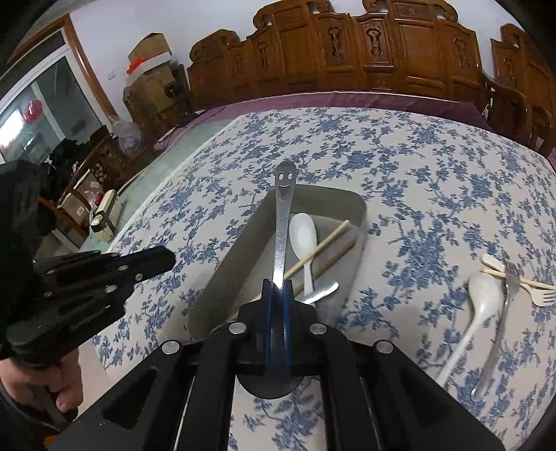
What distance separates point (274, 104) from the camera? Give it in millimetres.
Around 1044 mm
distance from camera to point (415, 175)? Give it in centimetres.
Around 28.1 cm
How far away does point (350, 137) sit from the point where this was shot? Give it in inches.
Around 15.7 in
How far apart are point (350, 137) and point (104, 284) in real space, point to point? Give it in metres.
Around 0.462 m
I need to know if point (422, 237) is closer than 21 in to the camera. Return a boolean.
True
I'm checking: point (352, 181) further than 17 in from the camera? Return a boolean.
False
